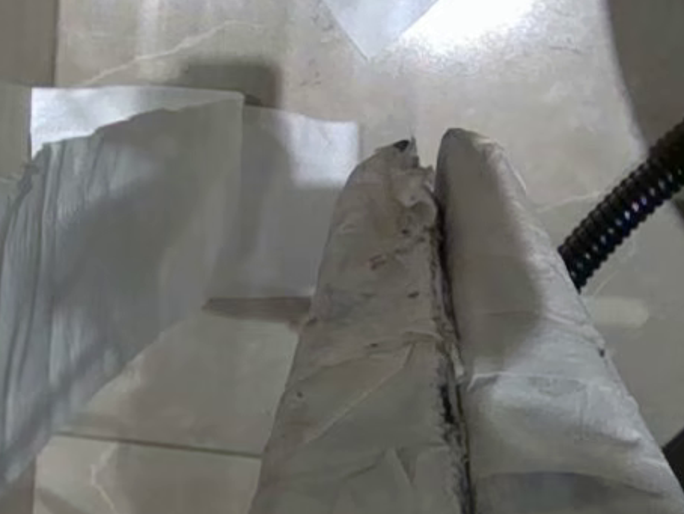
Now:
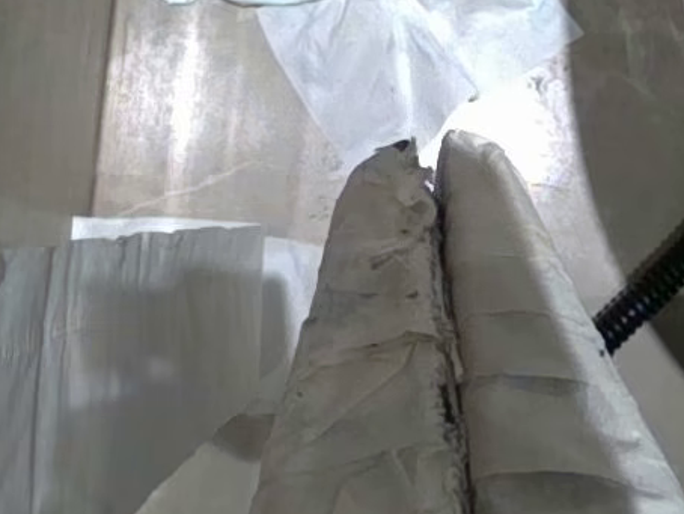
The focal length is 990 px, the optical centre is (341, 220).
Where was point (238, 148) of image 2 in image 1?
[218, 5]
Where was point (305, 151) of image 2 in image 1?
[293, 9]
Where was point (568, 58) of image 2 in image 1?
out of view
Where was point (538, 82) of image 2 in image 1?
out of view
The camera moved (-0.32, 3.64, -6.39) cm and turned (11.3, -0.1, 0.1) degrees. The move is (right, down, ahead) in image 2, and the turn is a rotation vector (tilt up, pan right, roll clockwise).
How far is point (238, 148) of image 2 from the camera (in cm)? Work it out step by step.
Same point in image 1: (218, 5)
Lens distortion: small
Corrected for the turn = (218, 5) rotated by (-11.3, 0.1, -0.1) degrees = (222, 204)
Shift in y = 204 - 148 = 56 px
Pixels from centre = 204 - 220 = -16 px
Depth = (focal length * move down - pixels from centre * move ahead) / shift = (990 * 3.64 - (-16) * (-6.39)) / 56 = (3603.6 - 102.24) / 56 = 3501.36 / 56 = 62.5 cm
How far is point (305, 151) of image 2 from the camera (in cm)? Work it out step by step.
Same point in image 1: (293, 9)
Lens distortion: small
Corrected for the turn = (293, 9) rotated by (-11.3, 0.1, -0.1) degrees = (296, 207)
Shift in y = 207 - 151 = 56 px
Pixels from centre = 207 - 220 = -13 px
Depth = (focal length * move down - pixels from centre * move ahead) / shift = (990 * 3.64 - (-13) * (-6.39)) / 56 = (3603.6 - 83.07) / 56 = 3520.53 / 56 = 62.9 cm
